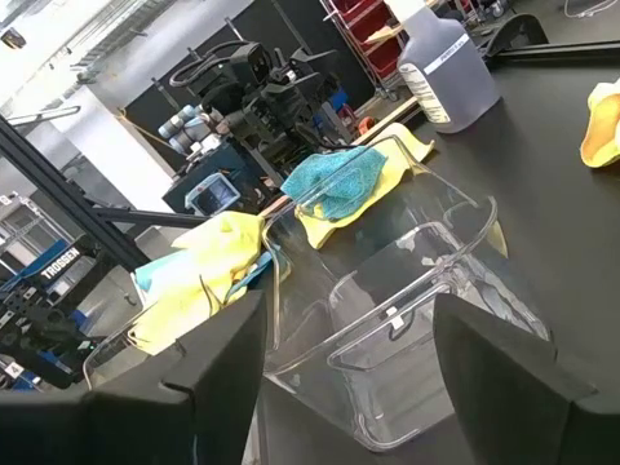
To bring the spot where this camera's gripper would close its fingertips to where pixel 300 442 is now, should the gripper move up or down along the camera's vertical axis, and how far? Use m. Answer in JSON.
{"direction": "down", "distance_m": 0.147}

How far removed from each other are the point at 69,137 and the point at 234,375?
5.890 meters

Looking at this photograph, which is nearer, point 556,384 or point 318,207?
point 556,384

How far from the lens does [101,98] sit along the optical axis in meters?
4.750

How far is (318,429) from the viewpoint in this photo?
0.327 metres

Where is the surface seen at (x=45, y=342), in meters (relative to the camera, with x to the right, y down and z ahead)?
(-0.518, 0.217, 0.812)

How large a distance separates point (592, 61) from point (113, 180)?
5.533 metres

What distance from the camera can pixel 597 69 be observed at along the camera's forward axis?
1.607 feet

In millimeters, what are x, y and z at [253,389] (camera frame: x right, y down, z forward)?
(-12, 34, 89)

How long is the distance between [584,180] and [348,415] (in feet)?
0.932

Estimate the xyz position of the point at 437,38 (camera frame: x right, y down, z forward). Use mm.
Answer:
(169, -259, 553)

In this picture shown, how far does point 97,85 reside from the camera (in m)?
4.698

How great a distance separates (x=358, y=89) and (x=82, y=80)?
3103 mm

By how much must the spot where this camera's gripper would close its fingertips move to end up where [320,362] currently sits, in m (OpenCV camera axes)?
(-0.005, 0.050, 0.115)

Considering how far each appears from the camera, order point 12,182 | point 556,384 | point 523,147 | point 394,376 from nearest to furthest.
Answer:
1. point 556,384
2. point 394,376
3. point 523,147
4. point 12,182

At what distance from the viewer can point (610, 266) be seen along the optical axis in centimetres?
27.4

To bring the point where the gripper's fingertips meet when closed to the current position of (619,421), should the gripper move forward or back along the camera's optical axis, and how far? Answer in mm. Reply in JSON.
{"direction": "back", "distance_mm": 60}

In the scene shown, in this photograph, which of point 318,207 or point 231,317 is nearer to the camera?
point 231,317

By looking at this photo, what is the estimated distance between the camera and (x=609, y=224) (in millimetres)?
302

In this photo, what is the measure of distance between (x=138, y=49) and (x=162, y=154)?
1181mm

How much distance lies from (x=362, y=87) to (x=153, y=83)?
232.7 centimetres

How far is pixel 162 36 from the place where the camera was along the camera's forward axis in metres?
4.424

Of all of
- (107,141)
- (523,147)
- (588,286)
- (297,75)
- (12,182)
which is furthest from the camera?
(107,141)

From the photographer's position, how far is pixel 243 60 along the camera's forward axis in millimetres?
583

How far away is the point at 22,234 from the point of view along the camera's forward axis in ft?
14.117

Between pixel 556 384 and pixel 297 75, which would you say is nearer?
pixel 556 384

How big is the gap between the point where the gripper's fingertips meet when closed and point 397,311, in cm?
11.1
